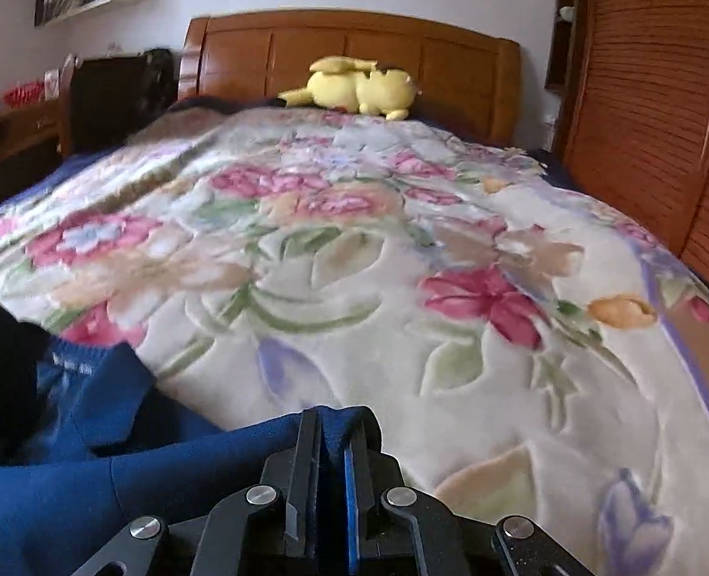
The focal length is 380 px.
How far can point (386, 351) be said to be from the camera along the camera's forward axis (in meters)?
0.313

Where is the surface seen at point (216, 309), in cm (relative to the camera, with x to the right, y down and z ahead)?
(-13.0, 1.9, 34.0)

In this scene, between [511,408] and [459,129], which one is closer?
[511,408]

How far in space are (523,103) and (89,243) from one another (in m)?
1.657

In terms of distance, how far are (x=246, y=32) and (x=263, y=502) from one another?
64.63 inches

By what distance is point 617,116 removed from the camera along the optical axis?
0.832 metres

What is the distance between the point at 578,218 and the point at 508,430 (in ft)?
1.615

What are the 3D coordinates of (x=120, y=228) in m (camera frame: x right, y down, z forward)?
(-0.343, -0.095, 0.476)

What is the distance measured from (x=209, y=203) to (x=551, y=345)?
526 millimetres

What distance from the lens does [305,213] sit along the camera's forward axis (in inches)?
21.96

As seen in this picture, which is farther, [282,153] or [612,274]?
[282,153]

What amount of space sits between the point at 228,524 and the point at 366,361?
9.63 inches

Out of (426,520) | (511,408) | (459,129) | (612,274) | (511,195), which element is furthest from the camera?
(459,129)

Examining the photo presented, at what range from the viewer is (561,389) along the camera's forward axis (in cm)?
28.4

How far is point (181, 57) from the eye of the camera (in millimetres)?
1263

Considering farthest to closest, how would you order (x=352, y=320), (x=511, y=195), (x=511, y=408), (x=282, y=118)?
(x=282, y=118), (x=511, y=195), (x=352, y=320), (x=511, y=408)

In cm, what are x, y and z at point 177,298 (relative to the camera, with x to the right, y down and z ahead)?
(-17.7, 0.8, 35.0)

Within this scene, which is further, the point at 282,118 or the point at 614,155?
the point at 282,118

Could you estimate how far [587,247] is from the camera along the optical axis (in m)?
0.502

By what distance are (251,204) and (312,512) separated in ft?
1.836

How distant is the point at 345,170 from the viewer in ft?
2.560

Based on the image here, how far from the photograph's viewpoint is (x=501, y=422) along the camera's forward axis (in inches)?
9.90

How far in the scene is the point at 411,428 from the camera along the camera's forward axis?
0.247 meters
